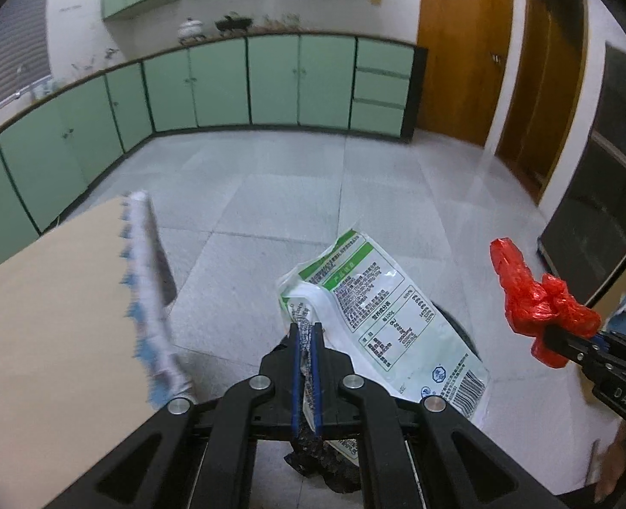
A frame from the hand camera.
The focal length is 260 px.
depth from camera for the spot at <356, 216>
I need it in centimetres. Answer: 109.8 cm
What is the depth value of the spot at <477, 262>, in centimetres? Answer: 93.9 cm
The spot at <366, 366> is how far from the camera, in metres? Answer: 0.134 m
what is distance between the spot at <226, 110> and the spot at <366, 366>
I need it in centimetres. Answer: 206.0 cm
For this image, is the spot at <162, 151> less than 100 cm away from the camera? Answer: No
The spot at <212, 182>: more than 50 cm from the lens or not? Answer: Yes
